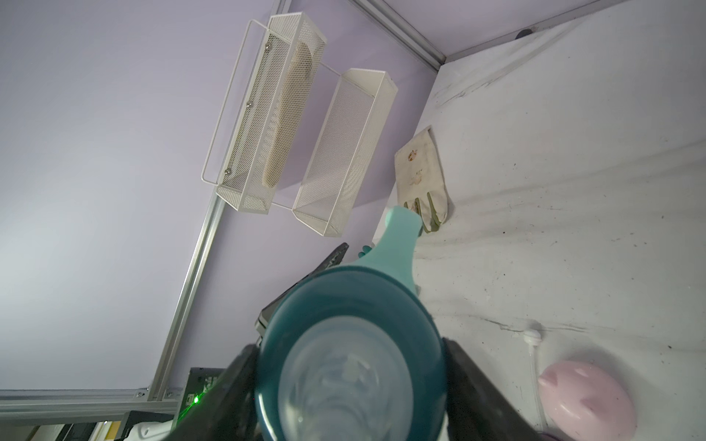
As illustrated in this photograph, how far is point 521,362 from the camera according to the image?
317mm

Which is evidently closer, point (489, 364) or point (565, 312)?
point (565, 312)

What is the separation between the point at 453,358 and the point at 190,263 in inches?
25.20

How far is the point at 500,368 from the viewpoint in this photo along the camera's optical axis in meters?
0.335

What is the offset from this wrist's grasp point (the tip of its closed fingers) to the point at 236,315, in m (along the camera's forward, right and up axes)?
(0.543, -0.289, -0.191)

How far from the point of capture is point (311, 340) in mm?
74

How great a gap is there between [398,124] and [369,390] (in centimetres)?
67.4

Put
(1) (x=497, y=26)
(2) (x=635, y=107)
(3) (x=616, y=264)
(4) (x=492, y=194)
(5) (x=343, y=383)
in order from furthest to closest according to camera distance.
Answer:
(1) (x=497, y=26), (4) (x=492, y=194), (2) (x=635, y=107), (3) (x=616, y=264), (5) (x=343, y=383)

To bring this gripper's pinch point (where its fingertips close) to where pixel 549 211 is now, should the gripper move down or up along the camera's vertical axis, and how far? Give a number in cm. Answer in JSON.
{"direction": "up", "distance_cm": 5.6}

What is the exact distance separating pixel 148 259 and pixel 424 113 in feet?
2.371

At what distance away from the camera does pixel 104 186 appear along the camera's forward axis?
1.579 ft

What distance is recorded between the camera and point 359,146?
48.4cm

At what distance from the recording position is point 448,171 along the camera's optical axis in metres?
0.511

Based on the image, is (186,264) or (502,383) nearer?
(502,383)

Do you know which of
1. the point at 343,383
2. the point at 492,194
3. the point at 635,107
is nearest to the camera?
the point at 343,383

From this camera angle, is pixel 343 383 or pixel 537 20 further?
pixel 537 20

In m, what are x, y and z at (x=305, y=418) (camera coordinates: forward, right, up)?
(0.069, -0.012, -0.053)

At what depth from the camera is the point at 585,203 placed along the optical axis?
306 mm

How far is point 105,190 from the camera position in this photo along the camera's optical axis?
19.04 inches

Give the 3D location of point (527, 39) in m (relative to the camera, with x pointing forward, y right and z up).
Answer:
(0.439, 0.318, 0.291)

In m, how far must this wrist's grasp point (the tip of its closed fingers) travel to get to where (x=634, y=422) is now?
0.312

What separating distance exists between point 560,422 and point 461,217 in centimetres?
28.3

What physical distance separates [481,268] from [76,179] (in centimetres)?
74.0

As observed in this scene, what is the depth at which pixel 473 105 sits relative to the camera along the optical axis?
0.504 metres

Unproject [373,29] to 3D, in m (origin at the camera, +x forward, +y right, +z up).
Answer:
(0.593, 0.059, 0.414)

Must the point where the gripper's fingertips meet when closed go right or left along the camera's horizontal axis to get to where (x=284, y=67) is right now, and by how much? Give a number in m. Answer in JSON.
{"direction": "left", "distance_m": 0.102}

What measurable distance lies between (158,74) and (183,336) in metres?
0.545
